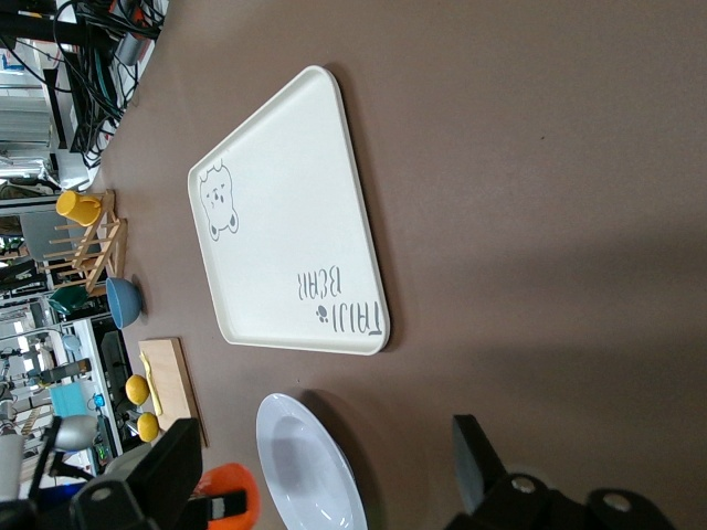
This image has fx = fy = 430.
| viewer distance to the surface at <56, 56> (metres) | 1.116 |
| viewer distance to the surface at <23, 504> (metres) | 0.115 |
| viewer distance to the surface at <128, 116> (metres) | 0.863 |
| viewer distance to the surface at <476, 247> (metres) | 0.296 |
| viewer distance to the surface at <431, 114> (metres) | 0.303 |
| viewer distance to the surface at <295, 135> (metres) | 0.427 |
